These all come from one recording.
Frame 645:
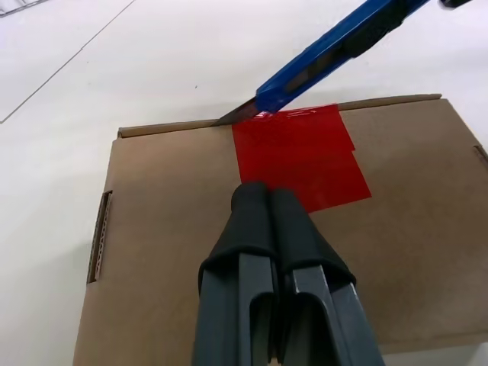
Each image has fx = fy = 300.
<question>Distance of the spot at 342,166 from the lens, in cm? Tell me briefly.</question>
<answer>11.9 centimetres.</answer>
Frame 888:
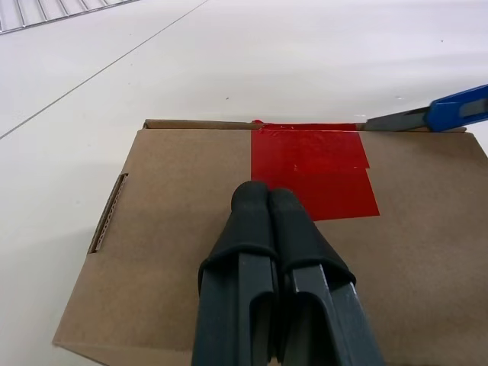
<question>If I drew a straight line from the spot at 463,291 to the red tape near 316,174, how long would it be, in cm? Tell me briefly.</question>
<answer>My estimate is 6.3 centimetres.</answer>
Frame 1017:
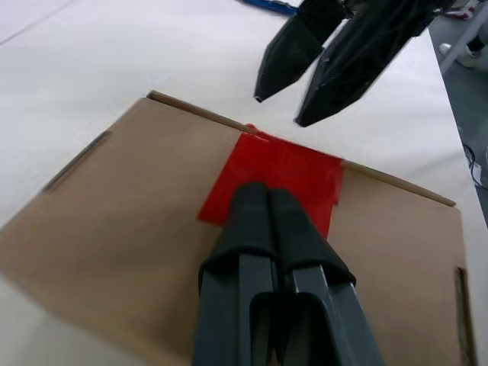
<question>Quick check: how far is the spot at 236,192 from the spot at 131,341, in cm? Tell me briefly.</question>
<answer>About 5.4 centimetres, straight-line.</answer>
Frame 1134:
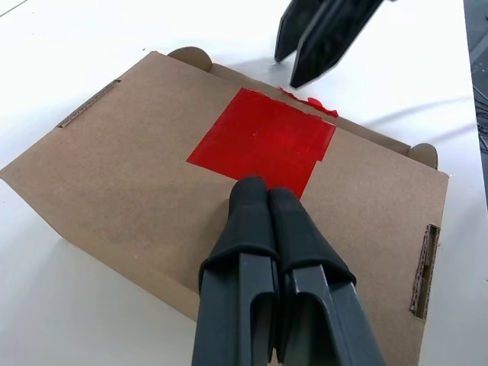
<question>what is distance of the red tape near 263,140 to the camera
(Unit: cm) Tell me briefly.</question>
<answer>Looks like 12.6 centimetres.</answer>
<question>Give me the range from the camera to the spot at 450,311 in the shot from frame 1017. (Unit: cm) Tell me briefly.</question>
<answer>It's about 9.5 centimetres away.</answer>
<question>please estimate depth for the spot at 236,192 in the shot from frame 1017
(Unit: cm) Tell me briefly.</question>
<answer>Estimated at 10.4 centimetres.</answer>
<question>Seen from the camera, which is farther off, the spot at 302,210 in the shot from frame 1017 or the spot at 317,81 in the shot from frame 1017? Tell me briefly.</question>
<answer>The spot at 317,81 in the shot from frame 1017.</answer>
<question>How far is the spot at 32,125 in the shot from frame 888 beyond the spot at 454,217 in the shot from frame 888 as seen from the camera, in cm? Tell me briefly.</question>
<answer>Something like 13.0 centimetres.</answer>
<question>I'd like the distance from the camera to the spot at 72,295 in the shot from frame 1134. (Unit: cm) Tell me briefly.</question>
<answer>Its depth is about 13.9 centimetres.</answer>
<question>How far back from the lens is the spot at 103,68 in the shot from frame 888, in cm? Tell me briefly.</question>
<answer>29.3 centimetres, roughly.</answer>
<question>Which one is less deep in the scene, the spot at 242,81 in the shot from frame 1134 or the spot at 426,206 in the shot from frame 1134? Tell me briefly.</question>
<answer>The closer one is the spot at 426,206 in the shot from frame 1134.</answer>
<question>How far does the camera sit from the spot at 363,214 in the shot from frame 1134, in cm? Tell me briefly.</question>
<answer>Maybe 11.0 centimetres.</answer>
